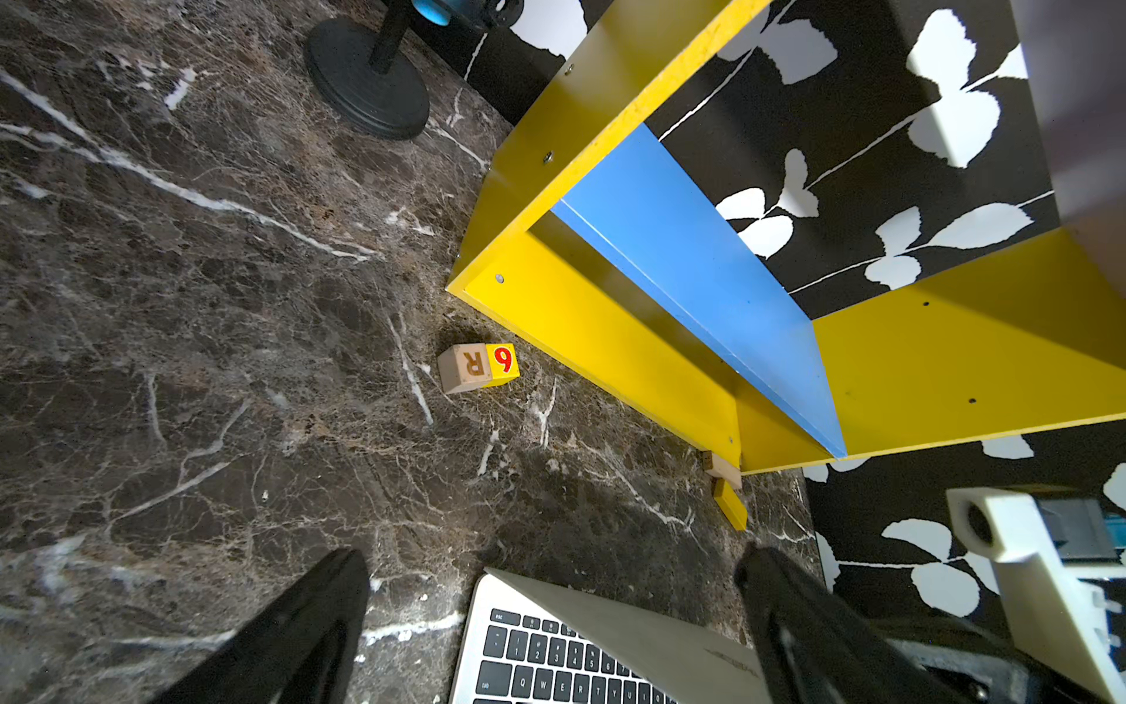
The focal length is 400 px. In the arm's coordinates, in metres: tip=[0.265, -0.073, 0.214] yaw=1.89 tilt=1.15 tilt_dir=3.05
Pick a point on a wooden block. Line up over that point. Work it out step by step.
Wooden block: pixel (463, 362)
Spot straight below the gripper: (321, 576)
Error right in the image ~ 0.056 m
Error up in the image ~ 0.133 m
Image right, in the arm's axes = (cos(yaw), sin(yaw)) = (cos(1.89), sin(1.89)) = (-0.314, 0.949)
Image up, in the arm's axes = (-sin(yaw), cos(yaw)) = (-0.949, -0.314)
Move = error right * image right + error up * image up = 0.056 * (-0.314, 0.949) + 0.133 * (-0.949, -0.314) = (-0.144, 0.011) m
Goal = tip + move = (0.265, -0.073) + (-0.144, 0.011) = (0.121, -0.062) m
Distance to move = sqrt((-0.144)**2 + 0.011**2) = 0.144 m
Lined up before moving (within 0.02 m)? 0.144 >= 0.02, so no
